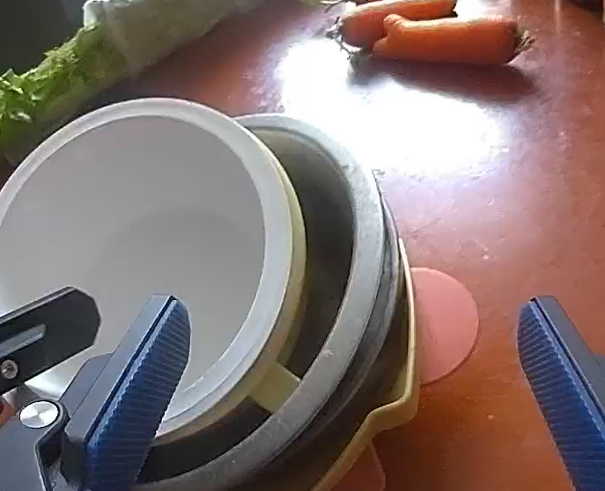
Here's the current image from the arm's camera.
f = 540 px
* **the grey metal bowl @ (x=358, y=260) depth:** 0.140 m
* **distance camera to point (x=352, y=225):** 0.151 m
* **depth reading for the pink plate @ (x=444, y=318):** 0.187 m
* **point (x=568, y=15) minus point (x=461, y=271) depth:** 0.112 m
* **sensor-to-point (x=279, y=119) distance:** 0.182 m
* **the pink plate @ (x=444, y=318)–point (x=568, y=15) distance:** 0.286 m
